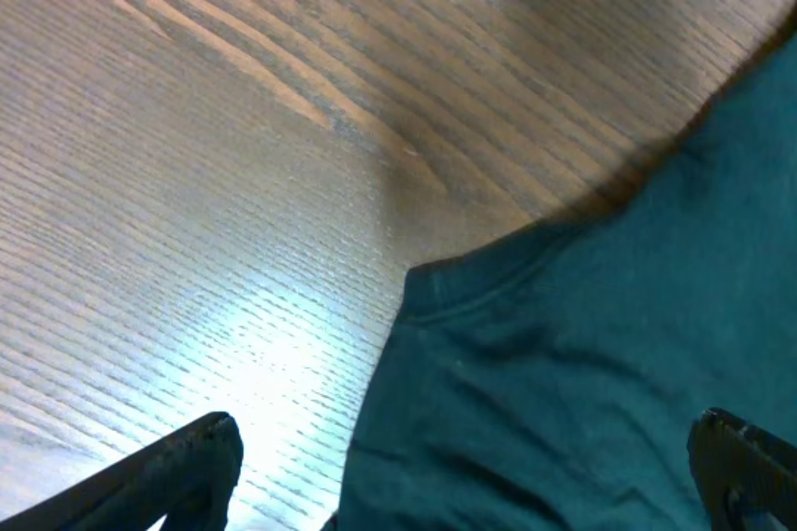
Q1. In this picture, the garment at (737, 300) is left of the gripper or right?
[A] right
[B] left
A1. A

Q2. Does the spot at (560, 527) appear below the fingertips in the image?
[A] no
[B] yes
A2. B

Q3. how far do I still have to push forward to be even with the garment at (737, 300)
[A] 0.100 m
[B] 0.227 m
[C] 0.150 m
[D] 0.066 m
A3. C

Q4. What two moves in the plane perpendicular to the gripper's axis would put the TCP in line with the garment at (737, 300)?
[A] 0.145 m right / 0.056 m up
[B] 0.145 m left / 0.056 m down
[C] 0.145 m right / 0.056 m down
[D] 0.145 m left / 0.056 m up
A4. C

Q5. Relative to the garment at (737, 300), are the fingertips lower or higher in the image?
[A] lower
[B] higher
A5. A

